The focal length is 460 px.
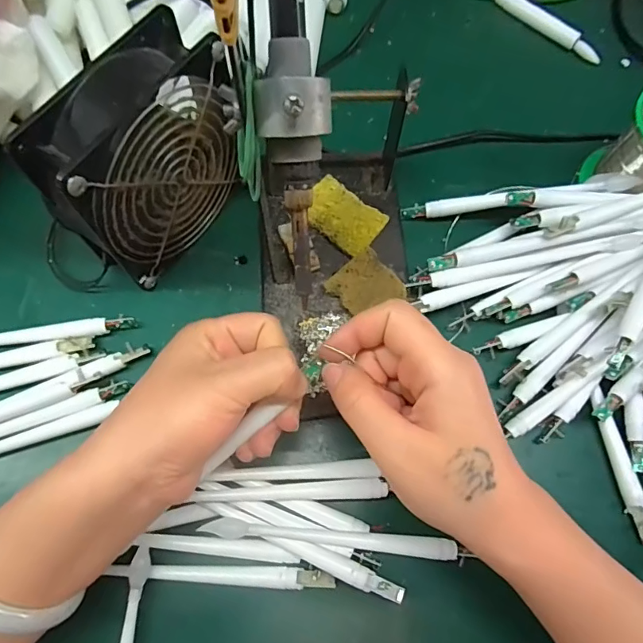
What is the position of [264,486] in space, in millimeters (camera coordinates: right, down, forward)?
(-33, 95, 262)

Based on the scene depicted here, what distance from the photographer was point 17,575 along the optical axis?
0.18 meters

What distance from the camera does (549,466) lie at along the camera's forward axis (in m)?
0.29

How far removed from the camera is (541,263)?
31.0 cm

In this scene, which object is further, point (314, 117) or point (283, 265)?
point (283, 265)

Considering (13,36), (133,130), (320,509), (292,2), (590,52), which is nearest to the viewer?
(292,2)

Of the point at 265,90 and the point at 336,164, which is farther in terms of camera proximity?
the point at 336,164

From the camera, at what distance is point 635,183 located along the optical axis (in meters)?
0.32

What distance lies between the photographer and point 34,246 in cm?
32.5

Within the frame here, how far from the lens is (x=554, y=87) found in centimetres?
39.0

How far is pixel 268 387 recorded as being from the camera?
0.20 metres

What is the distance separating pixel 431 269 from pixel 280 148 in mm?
152

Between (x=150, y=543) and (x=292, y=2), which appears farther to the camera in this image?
(x=150, y=543)

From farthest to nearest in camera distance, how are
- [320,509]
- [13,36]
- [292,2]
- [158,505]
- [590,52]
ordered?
[590,52]
[13,36]
[320,509]
[158,505]
[292,2]

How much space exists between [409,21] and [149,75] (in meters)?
0.27

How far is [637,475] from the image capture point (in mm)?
281

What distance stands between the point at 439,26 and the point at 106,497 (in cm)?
43.6

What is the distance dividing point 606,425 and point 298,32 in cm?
28.1

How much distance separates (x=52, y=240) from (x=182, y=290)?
0.10 metres

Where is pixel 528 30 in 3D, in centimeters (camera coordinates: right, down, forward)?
(17.4, -24.4, 40.3)

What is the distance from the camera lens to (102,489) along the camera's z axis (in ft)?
0.61

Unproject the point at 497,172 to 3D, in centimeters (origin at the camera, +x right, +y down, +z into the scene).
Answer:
(13.4, -11.3, 36.0)

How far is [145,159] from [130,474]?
0.527ft
